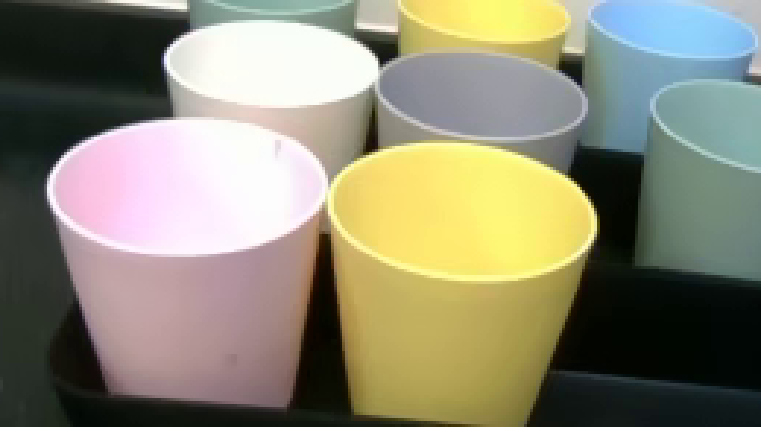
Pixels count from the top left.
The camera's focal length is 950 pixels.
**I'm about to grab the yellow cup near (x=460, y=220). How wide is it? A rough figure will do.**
The yellow cup near (x=460, y=220): about 6 cm.

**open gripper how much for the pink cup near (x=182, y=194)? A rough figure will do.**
Somewhere near 6 cm.

